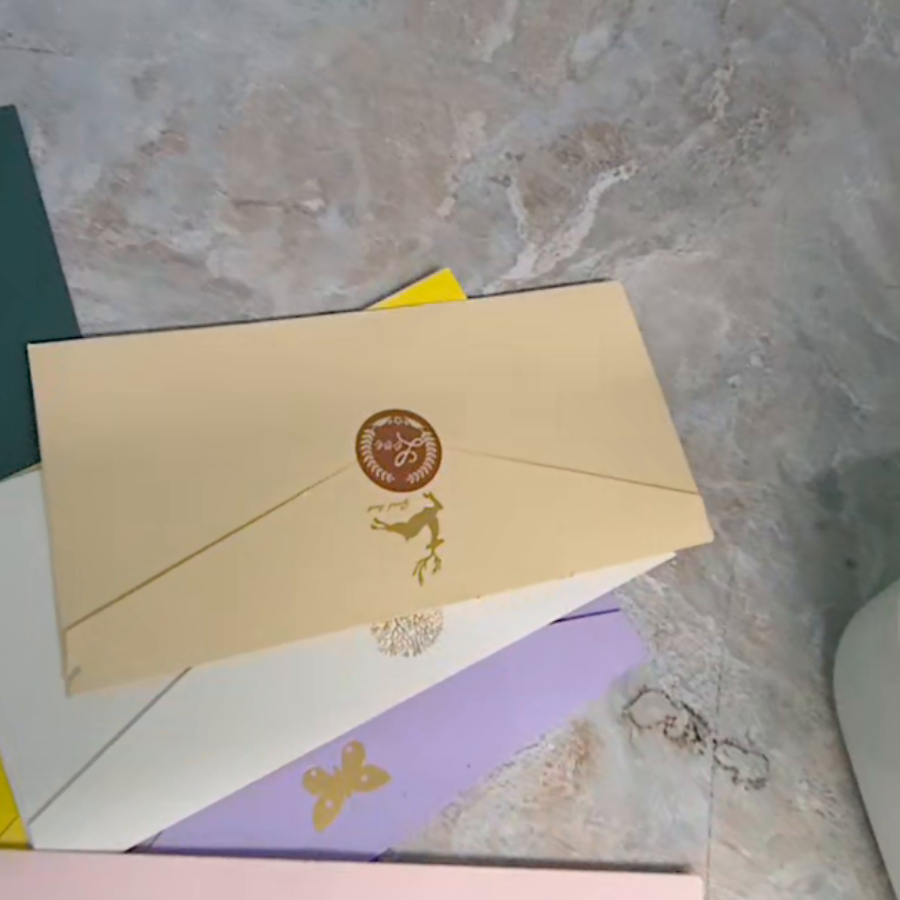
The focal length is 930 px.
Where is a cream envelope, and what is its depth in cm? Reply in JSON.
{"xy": [320, 474], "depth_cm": 31.7}
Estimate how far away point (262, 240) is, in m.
0.354
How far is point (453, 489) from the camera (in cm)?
32.9
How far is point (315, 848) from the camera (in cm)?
27.4
